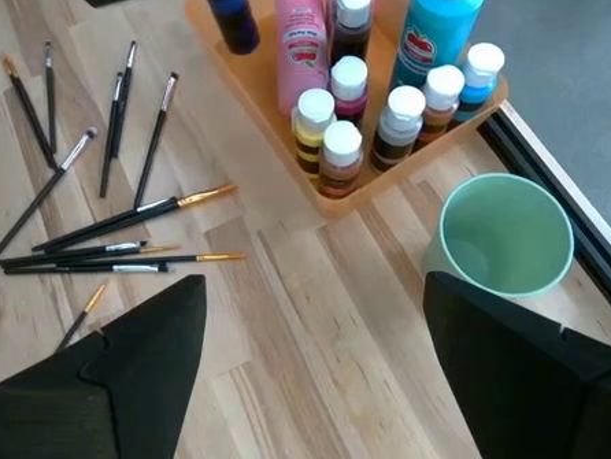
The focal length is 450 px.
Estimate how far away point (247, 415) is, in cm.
35.0
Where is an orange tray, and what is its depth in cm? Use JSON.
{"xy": [392, 0], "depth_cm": 43.2}
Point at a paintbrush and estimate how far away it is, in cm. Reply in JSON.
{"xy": [88, 136], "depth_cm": 44.3}
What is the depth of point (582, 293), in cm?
36.1
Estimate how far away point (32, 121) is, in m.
0.455
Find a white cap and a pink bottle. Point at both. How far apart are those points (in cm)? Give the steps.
White cap: at (350, 69), depth ≈ 33.4 cm
Pink bottle: at (302, 32), depth ≈ 41.1 cm
Offset in the image plane ≈ 6.8 cm
Depth offset = 41.1 - 33.4 = 7.7 cm
Straight-line distance = sqrt(offset in the image plane^2 + depth offset^2) = sqrt(6.8^2 + 7.7^2) = 10.3 cm
